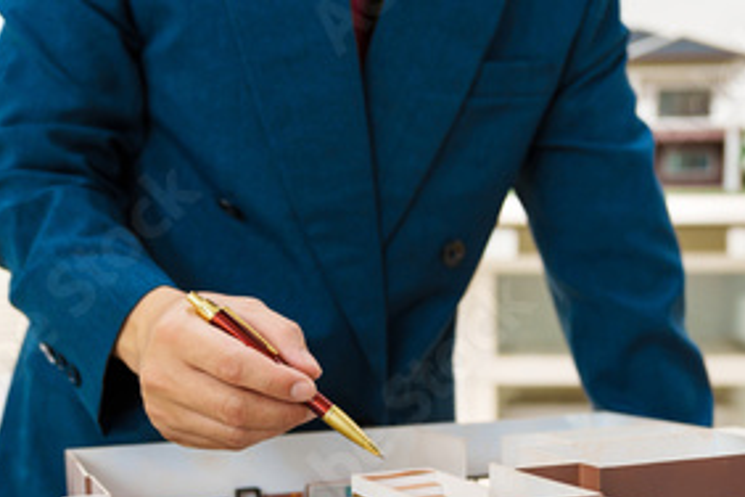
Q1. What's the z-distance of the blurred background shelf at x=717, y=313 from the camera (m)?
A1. Approx. 2.28 m.

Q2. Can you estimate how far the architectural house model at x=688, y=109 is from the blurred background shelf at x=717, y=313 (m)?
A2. Approx. 0.26 m.

